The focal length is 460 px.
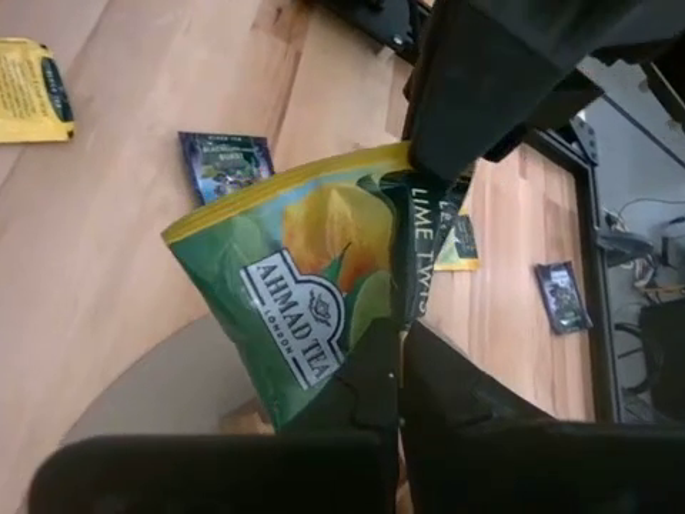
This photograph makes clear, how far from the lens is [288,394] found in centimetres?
11.0

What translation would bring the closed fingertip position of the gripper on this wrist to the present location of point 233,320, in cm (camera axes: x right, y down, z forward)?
(-3.8, -0.4, 0.1)

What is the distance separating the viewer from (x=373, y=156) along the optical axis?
4.37 inches

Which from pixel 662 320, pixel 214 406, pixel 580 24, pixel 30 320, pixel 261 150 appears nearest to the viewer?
pixel 580 24

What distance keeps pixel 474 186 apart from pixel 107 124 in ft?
1.097

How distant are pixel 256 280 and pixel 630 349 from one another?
231.4 centimetres

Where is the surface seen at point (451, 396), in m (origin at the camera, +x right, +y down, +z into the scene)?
(0.016, 0.020, 0.068)

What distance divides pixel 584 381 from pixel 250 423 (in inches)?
14.84

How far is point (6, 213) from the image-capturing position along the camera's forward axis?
0.243 metres

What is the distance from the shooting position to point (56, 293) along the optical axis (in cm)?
24.4

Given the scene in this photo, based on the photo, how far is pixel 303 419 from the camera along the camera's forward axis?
0.201 feet

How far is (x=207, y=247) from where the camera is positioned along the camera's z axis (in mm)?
109

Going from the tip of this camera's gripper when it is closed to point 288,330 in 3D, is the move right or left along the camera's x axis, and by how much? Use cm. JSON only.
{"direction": "left", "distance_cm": 2.5}

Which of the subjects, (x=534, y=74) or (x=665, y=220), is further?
(x=665, y=220)

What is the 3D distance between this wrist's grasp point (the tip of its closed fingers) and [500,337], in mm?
341

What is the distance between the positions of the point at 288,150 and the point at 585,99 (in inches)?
9.65

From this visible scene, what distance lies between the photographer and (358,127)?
1.328ft

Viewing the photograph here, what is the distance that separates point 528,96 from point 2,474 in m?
0.260

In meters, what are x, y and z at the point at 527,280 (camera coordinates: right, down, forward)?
(0.189, 0.024, 0.468)

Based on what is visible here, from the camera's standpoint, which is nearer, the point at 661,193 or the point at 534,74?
the point at 534,74

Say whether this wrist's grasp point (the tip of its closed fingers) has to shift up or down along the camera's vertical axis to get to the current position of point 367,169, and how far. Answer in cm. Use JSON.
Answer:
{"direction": "up", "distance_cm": 4.0}

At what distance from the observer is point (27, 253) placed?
24.3 centimetres

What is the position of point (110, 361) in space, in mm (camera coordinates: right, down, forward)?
(-124, 56, 247)

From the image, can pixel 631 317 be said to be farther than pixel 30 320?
Yes

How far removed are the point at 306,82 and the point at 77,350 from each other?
0.876 feet

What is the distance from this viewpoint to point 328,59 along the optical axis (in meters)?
0.412

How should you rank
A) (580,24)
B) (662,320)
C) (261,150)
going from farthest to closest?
(662,320), (261,150), (580,24)
